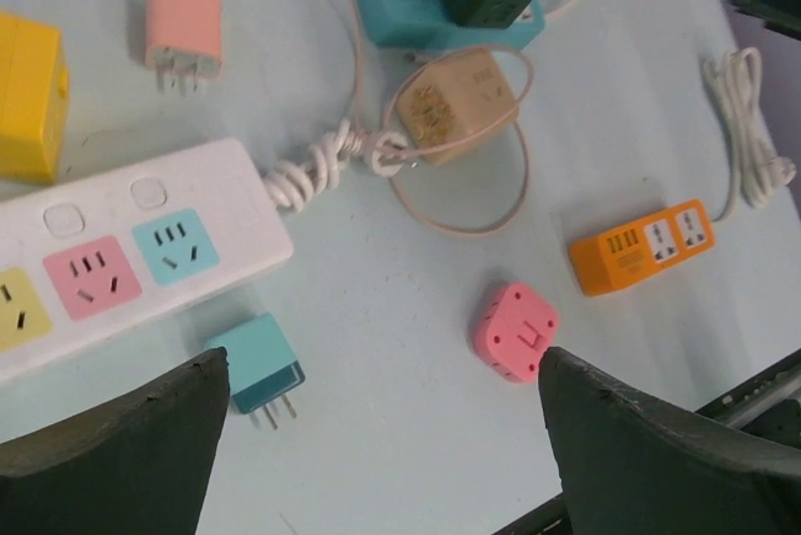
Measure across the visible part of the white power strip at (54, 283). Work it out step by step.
True size ≈ 7.7 cm
Opposite edges: (20, 198), (82, 349)
Size in pixels = √((82 - 20)² + (349 - 198)²) = 163 px
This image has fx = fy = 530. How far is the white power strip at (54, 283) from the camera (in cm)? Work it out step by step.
Distance = focal length · true size / size in pixels = 530 · 7.7 / 163 = 25.0 cm
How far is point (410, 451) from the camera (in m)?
0.35
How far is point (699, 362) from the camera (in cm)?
49.9
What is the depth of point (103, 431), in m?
0.09
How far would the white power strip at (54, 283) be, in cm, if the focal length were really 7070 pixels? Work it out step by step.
Distance = focal length · true size / size in pixels = 7070 · 7.7 / 163 = 334.0 cm
